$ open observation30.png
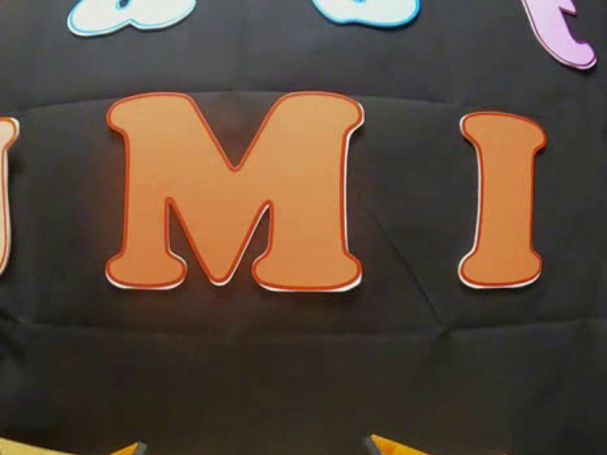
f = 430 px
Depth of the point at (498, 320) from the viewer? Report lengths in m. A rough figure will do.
0.57 meters

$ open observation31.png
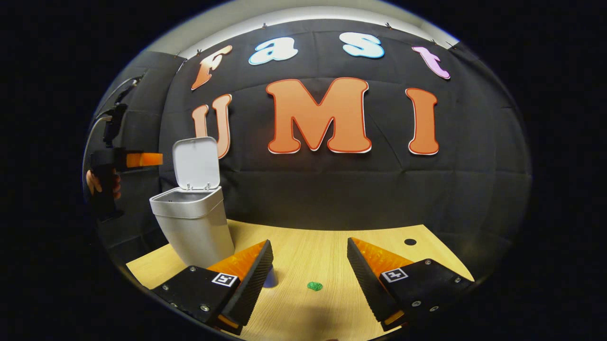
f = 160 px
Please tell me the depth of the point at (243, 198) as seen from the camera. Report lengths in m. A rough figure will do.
0.62 meters

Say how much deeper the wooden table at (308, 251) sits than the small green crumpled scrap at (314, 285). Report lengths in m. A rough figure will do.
0.18 meters

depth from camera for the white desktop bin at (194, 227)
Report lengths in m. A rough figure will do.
0.27 meters

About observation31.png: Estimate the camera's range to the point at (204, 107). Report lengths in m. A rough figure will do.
0.53 meters

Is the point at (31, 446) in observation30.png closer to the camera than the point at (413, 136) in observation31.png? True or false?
false

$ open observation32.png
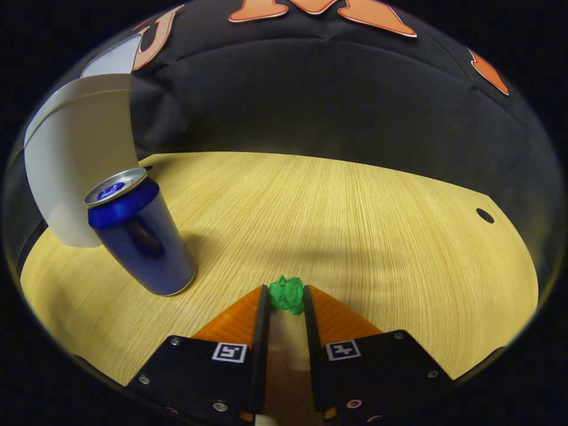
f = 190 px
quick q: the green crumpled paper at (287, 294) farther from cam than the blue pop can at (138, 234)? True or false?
true

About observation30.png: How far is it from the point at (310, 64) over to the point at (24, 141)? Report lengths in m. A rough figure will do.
0.46 meters

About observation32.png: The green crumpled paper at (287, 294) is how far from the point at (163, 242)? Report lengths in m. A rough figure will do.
0.10 meters

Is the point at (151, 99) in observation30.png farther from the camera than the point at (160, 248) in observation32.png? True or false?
true

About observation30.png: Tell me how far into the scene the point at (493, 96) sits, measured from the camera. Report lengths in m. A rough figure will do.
0.61 meters

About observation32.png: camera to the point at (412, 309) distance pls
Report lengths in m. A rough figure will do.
0.11 meters

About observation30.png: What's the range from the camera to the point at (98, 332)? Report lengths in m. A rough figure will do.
0.54 meters

